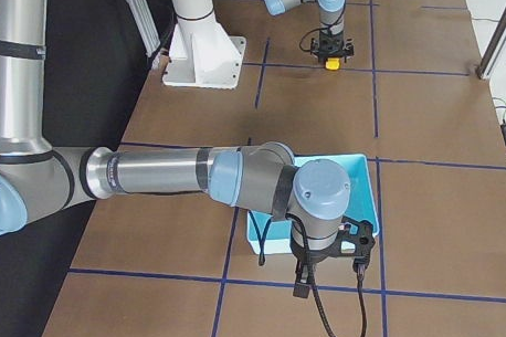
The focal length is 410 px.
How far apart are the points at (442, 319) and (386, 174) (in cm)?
42.7
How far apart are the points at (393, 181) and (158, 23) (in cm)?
93.7
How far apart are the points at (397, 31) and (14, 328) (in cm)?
154.3
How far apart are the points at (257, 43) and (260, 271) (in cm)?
90.2
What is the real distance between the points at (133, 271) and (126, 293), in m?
0.056
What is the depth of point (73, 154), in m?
0.717
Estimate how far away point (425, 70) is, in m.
1.467
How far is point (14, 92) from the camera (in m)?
0.576
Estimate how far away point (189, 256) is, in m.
1.059
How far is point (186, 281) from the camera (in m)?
1.024
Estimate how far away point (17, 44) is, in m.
0.562
